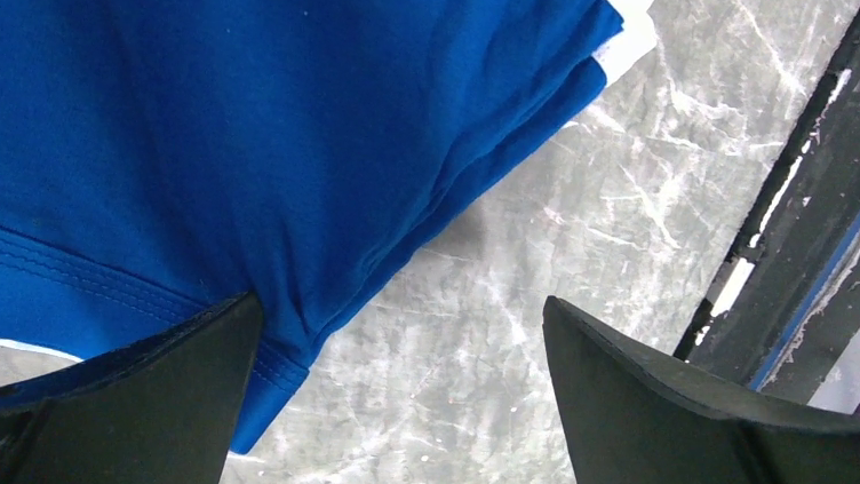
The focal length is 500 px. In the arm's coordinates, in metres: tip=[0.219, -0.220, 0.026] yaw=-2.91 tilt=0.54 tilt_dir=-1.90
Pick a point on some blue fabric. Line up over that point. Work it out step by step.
Blue fabric: at (221, 134)
Where the gripper would land: (388, 283)
Error right in the picture: about -0.044 m
Error up in the picture: about 0.052 m
Picture right, in the arm's axes = (cos(yaw), sin(yaw)) = (cos(-2.91), sin(-2.91)) = (-0.973, -0.230)
Picture up, in the arm's axes = (-sin(yaw), cos(yaw)) = (0.230, -0.973)
Move = error right * picture right + error up * picture up = -0.044 * (-0.973, -0.230) + 0.052 * (0.230, -0.973) = (0.055, -0.040) m
Goal = tip + move = (0.219, -0.220) + (0.055, -0.040) = (0.274, -0.260) m
Distance to move = sqrt(0.055^2 + (-0.040)^2) = 0.068 m
Lined up to begin with (within 0.02 m)? 0.068 >= 0.02, so no
